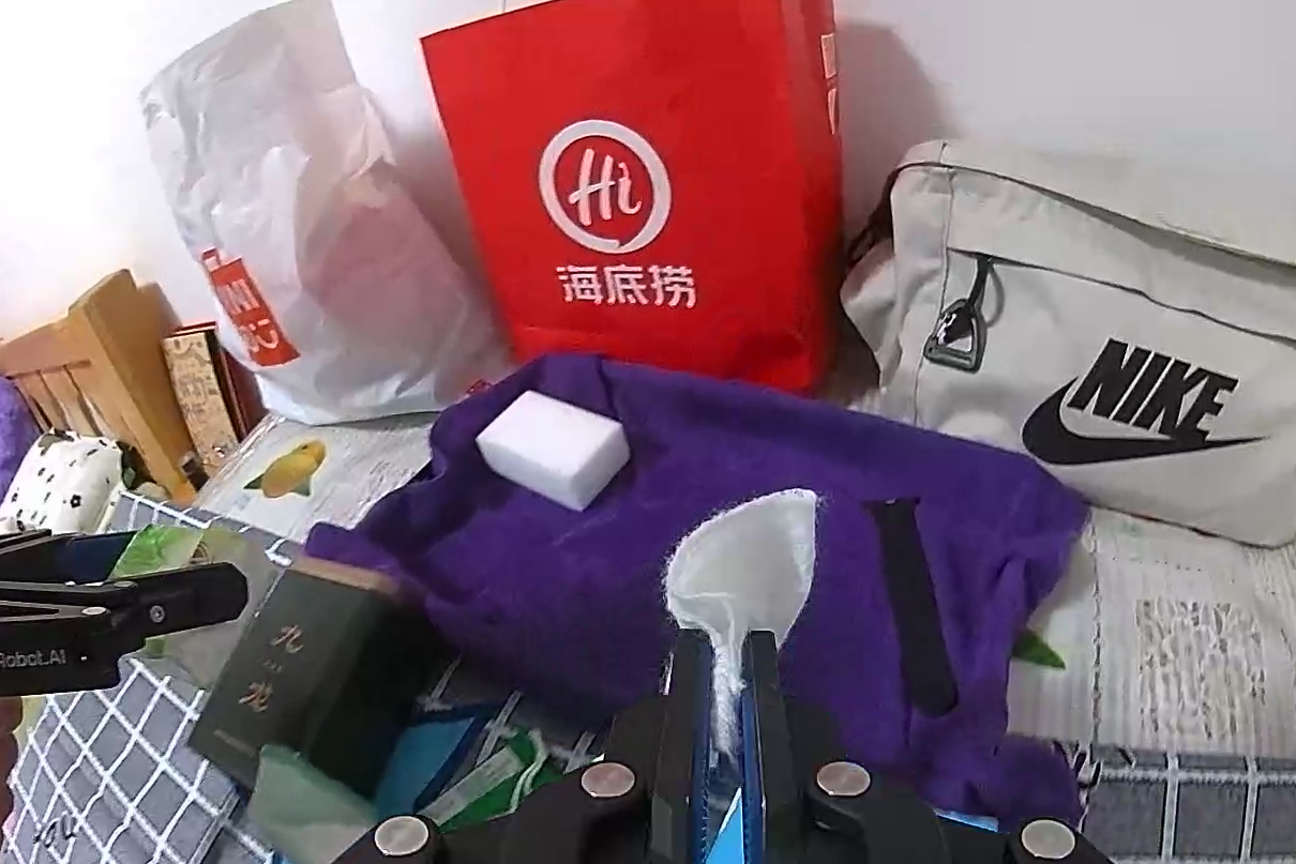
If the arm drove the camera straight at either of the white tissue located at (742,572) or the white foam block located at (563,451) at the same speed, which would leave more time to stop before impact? the white foam block
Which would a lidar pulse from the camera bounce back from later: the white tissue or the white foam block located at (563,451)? the white foam block
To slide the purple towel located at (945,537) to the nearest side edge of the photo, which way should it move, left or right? right
